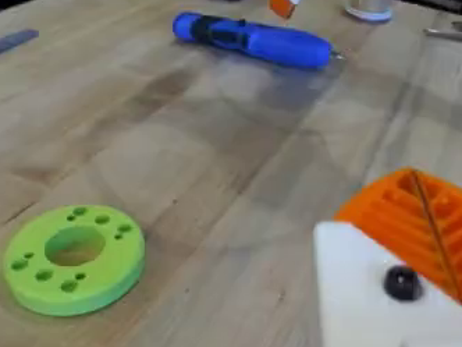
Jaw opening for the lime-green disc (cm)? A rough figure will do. That'd be about 9cm.
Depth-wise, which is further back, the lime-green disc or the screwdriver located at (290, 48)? The screwdriver is the more distant one.
